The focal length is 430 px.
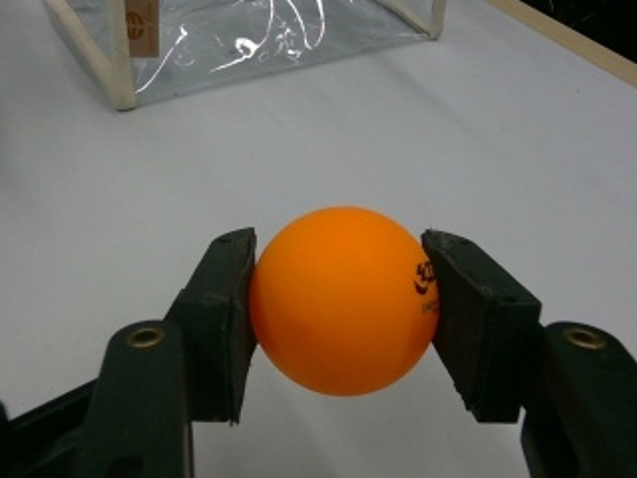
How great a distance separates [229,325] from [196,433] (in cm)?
9.4

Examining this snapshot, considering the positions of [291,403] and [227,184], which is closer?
[291,403]

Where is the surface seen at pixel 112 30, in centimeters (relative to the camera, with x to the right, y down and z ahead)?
(-10.6, -10.7, 21.8)

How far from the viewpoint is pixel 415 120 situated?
0.269 meters

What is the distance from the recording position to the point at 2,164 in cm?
20.0

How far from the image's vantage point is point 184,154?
0.222 metres

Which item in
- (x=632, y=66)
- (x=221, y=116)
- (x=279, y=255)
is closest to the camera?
(x=279, y=255)

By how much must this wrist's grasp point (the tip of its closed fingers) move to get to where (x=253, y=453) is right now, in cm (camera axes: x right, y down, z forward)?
(-2.6, 6.2, 2.5)

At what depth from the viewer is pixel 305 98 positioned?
0.269 m

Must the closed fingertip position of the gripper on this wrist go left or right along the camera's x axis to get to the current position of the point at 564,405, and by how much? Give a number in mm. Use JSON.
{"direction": "right", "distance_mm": 27}

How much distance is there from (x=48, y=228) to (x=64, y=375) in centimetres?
7.0

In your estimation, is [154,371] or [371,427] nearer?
[154,371]

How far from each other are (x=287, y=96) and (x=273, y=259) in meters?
0.213

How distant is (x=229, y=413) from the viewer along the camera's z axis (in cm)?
6.7

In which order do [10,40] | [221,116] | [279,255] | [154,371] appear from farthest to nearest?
[10,40], [221,116], [279,255], [154,371]

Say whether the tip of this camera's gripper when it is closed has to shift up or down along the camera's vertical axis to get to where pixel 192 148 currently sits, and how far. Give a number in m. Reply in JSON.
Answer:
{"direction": "up", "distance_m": 0.054}

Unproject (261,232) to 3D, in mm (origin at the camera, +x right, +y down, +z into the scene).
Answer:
(-26, -3, 196)

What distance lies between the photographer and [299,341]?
0.070 metres

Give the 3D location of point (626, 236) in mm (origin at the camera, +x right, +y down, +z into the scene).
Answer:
(158, -2, 227)

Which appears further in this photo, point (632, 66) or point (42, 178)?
point (632, 66)

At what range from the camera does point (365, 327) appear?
68mm

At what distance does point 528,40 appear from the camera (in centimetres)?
36.7

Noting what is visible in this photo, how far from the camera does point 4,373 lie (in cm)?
14.1

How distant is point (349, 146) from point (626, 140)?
0.188m

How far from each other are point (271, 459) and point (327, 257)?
0.095 meters

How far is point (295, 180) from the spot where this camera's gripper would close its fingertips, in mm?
115
